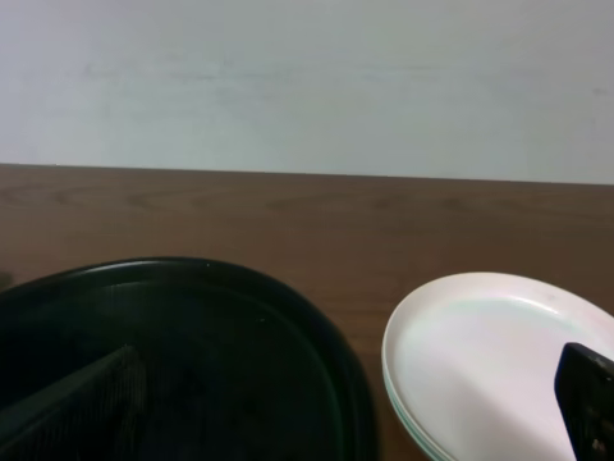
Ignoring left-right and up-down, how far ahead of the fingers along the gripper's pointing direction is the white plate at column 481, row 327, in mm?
Approx. 199 millimetres
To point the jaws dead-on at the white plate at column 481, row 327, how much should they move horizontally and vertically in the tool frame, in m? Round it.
Right by 0.11 metres, down by 0.14 metres
